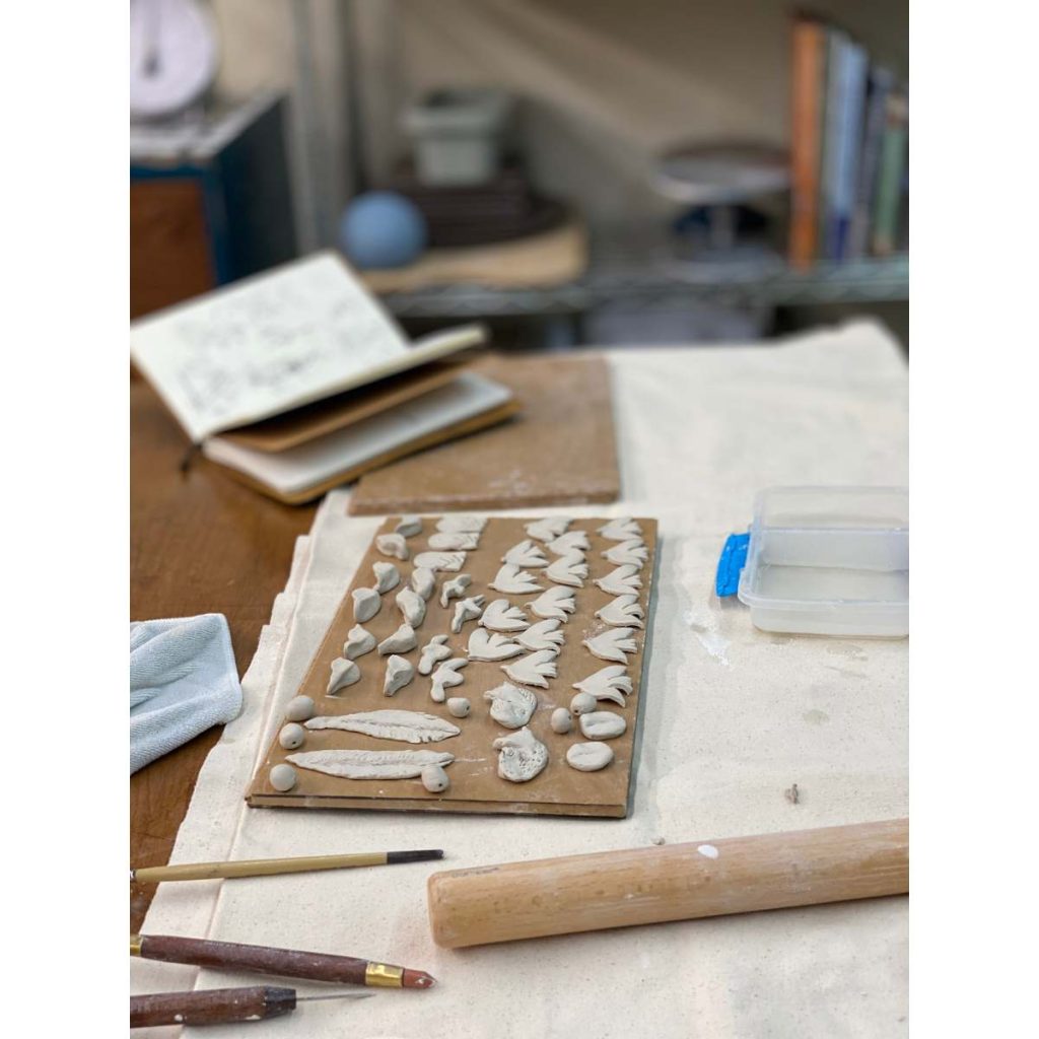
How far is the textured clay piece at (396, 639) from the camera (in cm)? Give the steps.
Endpoints: (380, 655), (412, 627)
Physical size ≈ 2.8 cm
Apparent size = √((412 − 380)² + (655 − 627)²) = 43 px
Focal length ≈ 1230 px
Depth = focal length × physical size / apparent size = 1230 × 2.8 / 43 = 80.1 cm
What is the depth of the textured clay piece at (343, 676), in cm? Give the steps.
Endpoints: (338, 657), (338, 693)
Physical size ≈ 2.3 cm
Apparent size = 693 − 657 = 36 px
Depth = focal length × physical size / apparent size = 1230 × 2.3 / 36 = 78.6 cm
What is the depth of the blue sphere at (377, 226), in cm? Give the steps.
Endpoints: (339, 230), (426, 230)
Physical size ≈ 15.3 cm
Apparent size = 426 − 339 = 87 px
Depth = focal length × physical size / apparent size = 1230 × 15.3 / 87 = 216.3 cm
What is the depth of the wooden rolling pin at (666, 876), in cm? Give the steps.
Endpoints: (427, 913), (908, 855)
Physical size ≈ 24.0 cm
Apparent size = √((908 − 427)² + (913 − 855)²) = 484 px
Depth = focal length × physical size / apparent size = 1230 × 24.0 / 484 = 61.0 cm
